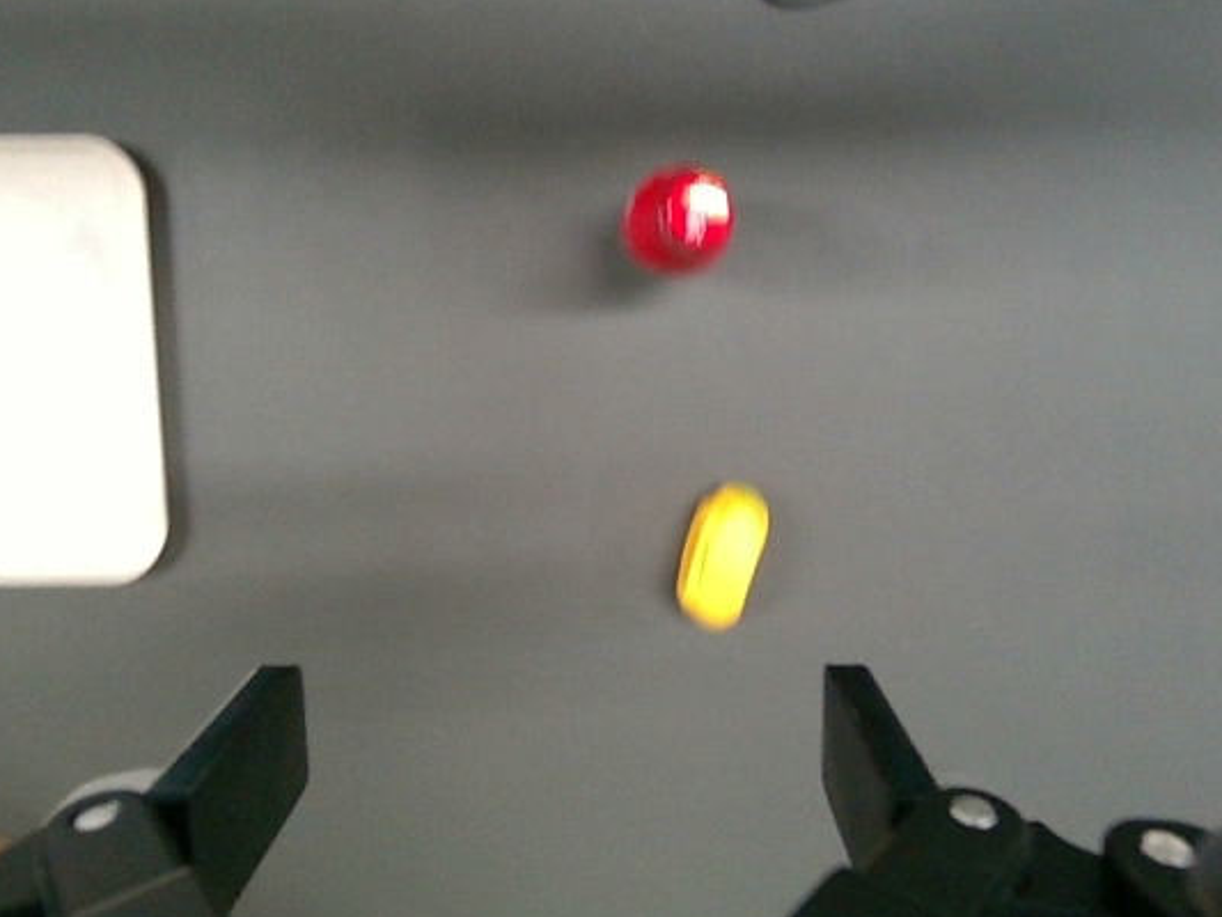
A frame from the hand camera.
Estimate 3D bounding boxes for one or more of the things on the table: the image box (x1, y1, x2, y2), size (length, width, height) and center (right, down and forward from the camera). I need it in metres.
yellow capsule-shaped object: [676, 484, 770, 630]; [0.084, 0.042, 0.038]; [0.065, 0.056, 0.541] m

